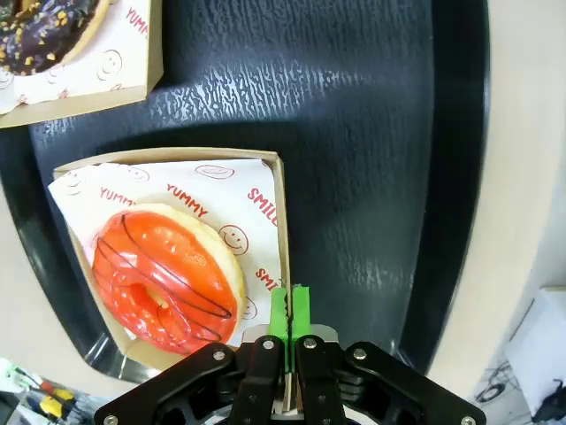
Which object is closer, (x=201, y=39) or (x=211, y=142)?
(x=201, y=39)

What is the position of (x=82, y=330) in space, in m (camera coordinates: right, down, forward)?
(-0.171, 0.094, 0.225)

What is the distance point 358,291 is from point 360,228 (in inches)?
1.80

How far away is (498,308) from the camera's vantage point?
204 millimetres

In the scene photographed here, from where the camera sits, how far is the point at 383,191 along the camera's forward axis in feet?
0.547

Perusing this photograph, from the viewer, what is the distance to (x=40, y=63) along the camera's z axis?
115 mm

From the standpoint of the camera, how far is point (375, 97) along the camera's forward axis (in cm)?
14.5

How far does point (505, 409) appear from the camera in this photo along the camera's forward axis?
163.6 centimetres

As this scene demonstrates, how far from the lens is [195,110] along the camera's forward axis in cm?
15.4

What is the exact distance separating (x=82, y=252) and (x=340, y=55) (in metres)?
0.182

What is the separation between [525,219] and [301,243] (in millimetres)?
151

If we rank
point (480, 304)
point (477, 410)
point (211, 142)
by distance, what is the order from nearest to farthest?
point (477, 410) < point (211, 142) < point (480, 304)

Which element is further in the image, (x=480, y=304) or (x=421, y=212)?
(x=480, y=304)

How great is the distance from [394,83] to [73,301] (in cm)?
27.1

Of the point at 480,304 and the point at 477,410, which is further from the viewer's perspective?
the point at 480,304

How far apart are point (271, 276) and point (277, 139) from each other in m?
0.069

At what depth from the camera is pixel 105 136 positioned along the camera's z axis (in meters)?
0.162

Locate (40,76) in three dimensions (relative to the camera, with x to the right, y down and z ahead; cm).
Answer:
(-14.3, -8.5, 13.6)

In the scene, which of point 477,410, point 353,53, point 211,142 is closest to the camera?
point 477,410

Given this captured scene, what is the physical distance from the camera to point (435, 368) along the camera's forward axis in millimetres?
239

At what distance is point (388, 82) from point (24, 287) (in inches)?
13.88

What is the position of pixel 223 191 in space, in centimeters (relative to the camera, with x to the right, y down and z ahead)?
(-2.7, -1.3, 14.1)

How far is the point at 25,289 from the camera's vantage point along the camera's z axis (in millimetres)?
243
